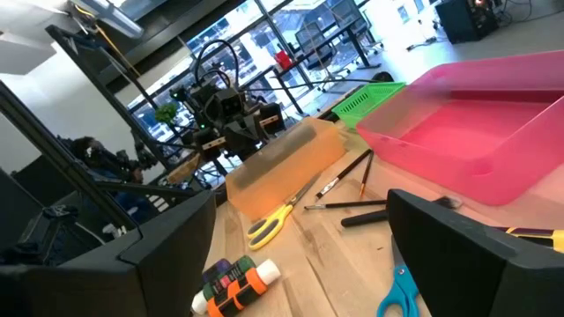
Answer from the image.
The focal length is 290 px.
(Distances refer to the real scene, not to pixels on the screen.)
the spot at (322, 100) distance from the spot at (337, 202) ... 436 centimeters
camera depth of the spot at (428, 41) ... 404 centimeters
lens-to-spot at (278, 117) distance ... 61 centimeters
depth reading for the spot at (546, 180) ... 27 centimeters
